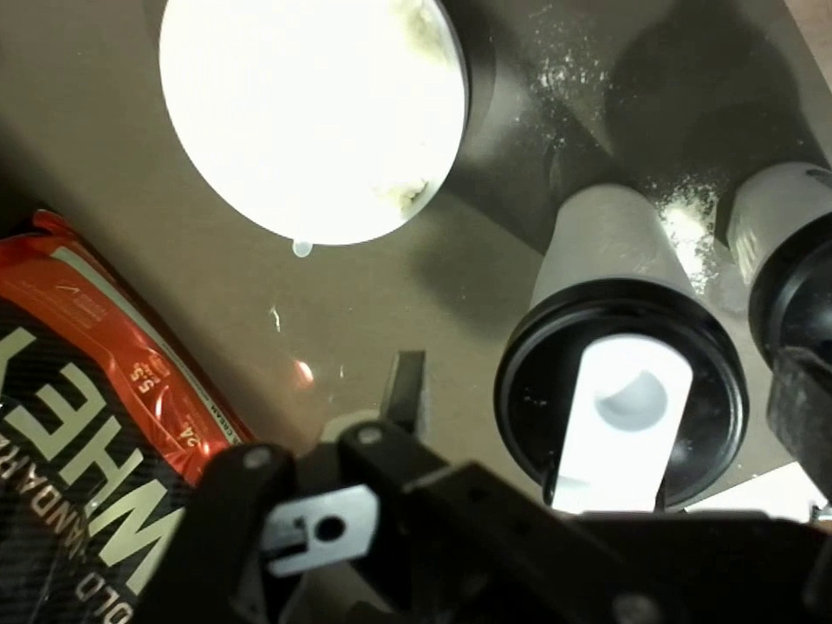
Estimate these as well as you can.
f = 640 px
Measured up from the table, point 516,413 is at 8.0 inches.
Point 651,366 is 8.8 inches above the table.
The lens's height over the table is 15.7 inches.
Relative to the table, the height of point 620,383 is 8.7 inches.
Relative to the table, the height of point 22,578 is 7.5 inches.
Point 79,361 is 3.8 inches above the table.
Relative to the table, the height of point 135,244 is 0.0 inches.
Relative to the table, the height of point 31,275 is 2.6 inches.
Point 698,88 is 0.0 inches above the table.
